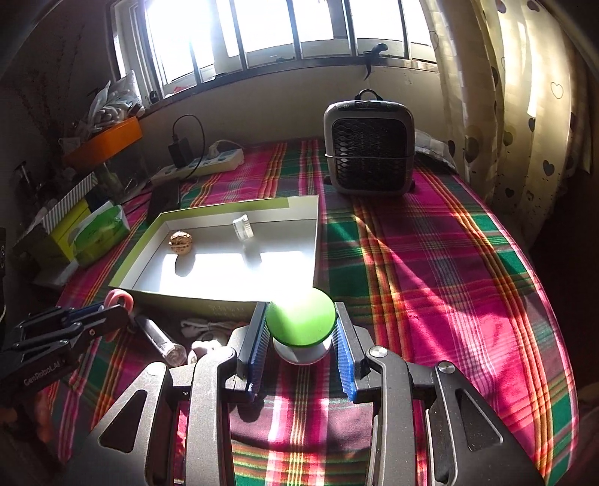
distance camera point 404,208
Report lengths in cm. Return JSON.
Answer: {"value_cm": 28.1}
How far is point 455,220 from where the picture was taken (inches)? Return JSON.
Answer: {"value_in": 9.9}
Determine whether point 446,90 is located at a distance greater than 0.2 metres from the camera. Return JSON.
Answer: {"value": true}
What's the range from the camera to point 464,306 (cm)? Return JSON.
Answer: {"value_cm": 16.7}
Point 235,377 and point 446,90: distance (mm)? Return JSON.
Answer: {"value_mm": 573}
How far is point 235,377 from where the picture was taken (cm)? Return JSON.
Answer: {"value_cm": 7.0}
